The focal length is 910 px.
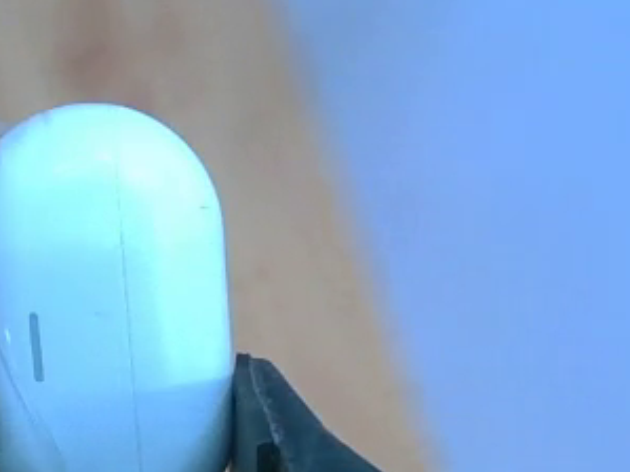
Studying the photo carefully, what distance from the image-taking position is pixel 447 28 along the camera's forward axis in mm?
504

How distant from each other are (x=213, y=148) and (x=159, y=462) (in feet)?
1.26

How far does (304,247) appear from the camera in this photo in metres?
0.53

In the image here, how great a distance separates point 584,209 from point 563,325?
2.45 inches

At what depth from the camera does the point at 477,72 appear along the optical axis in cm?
50.0

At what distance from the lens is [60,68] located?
0.43 meters

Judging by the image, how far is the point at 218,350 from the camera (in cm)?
12.9

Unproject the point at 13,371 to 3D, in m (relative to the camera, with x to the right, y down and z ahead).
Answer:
(-0.043, 0.019, 0.122)

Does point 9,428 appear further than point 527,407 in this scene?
No

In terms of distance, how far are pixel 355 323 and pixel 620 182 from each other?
163 millimetres

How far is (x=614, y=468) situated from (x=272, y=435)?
17.16 inches

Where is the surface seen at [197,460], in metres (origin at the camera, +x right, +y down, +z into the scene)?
(-0.017, 0.032, 0.127)

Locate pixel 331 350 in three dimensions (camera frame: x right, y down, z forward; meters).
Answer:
(0.007, 0.066, 0.528)

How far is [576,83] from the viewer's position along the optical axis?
47.2 cm

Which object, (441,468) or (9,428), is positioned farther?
(441,468)

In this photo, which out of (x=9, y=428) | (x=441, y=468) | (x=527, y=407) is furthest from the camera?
(x=441, y=468)

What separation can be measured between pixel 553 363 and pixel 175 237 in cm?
41.3

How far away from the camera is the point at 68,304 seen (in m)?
0.12

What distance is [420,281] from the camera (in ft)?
1.78

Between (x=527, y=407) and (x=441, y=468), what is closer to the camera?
(x=527, y=407)

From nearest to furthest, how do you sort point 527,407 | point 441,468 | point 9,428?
point 9,428 < point 527,407 < point 441,468

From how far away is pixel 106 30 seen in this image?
1.512 ft

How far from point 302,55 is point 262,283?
0.489 feet
